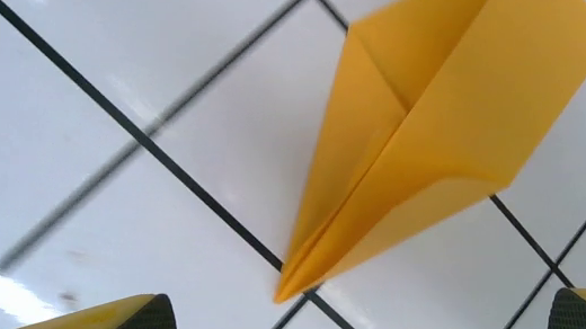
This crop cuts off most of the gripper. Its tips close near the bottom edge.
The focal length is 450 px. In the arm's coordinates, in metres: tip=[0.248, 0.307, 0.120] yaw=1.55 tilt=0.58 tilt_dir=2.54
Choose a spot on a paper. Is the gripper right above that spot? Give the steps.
Paper: at (456, 78)
Spot straight below the gripper: (275, 233)
Gap right in the image ≈ 0.072 m
Gap up in the image ≈ 0.066 m
Image right, in the arm's axes = (cos(yaw), sin(yaw)) = (cos(1.55), sin(1.55)) = (0.021, 1.000)
Image up, in the arm's axes = (-sin(yaw), cos(yaw)) = (-1.000, 0.021)
Move = gap right × image right + gap up × image up = 0.072 × (0.021, 1.000) + 0.066 × (-1.000, 0.021) = (-0.064, 0.073) m
New position = tip + move = (0.248, 0.307) + (-0.064, 0.073) = (0.184, 0.380) m
Distance to move = √((-0.064)² + 0.073²) = 0.097 m
Lined up (within 0.02 m)? 0.097 ≥ 0.02, so no
